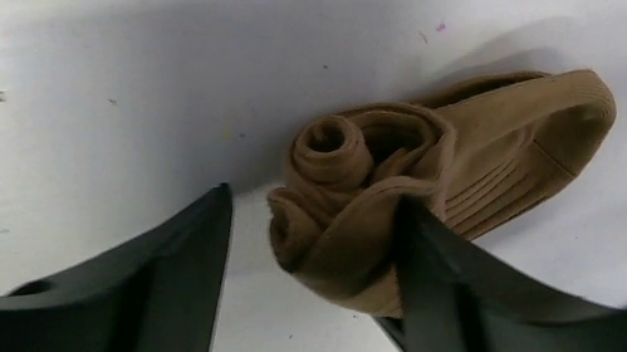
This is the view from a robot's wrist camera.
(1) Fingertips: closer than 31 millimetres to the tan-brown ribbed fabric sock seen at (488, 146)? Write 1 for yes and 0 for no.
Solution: 0
